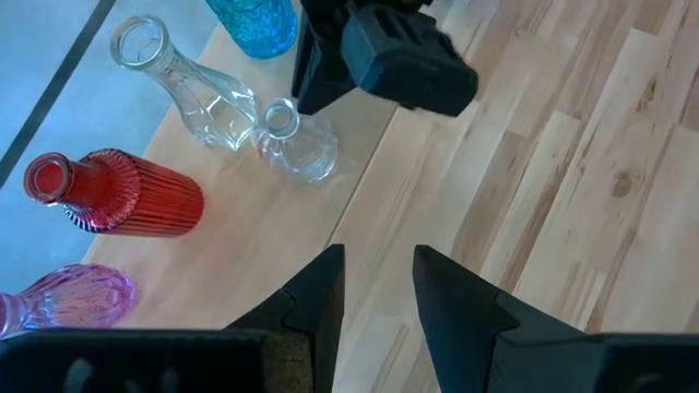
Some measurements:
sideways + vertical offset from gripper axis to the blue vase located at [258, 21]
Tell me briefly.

About 8.7 centimetres left and 9.4 centimetres up.

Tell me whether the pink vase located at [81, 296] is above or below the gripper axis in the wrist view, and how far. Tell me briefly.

Roughly 9.9 centimetres down.

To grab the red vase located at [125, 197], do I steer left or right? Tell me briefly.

Left, judging by the image.

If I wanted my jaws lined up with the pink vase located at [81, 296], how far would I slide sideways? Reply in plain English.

20.9 centimetres left to line up with the pink vase located at [81, 296].

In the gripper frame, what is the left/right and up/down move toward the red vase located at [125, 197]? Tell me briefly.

You'd move 16.0 centimetres left and 2.2 centimetres down.

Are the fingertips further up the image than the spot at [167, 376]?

Yes.

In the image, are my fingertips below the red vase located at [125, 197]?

Yes.

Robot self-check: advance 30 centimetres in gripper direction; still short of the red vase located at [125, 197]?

no

